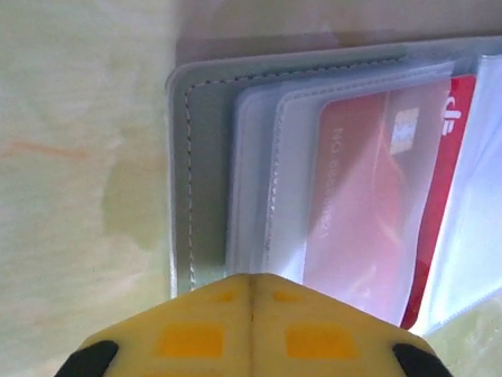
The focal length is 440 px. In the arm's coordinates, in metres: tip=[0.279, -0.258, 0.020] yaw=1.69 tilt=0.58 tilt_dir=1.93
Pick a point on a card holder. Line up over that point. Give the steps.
Card holder: at (183, 178)
Spot straight below the gripper: (252, 269)
Offset right in the image ≈ -0.013 m
Offset up in the image ≈ 0.024 m
Image right, in the arm's axes = (cos(yaw), sin(yaw)) = (cos(1.69), sin(1.69)) = (-0.119, 0.993)
Image up, in the arm's axes = (-sin(yaw), cos(yaw)) = (-0.993, -0.119)
Move = offset right · image right + offset up · image up = -0.013 · (-0.119, 0.993) + 0.024 · (-0.993, -0.119) = (-0.022, -0.016) m
Goal = tip + move = (0.279, -0.258) + (-0.022, -0.016) = (0.257, -0.274) m
Distance to move = √((-0.022)² + (-0.016)²) = 0.027 m
Lined up before the move (within 0.02 m)? 0.027 ≥ 0.02, so no
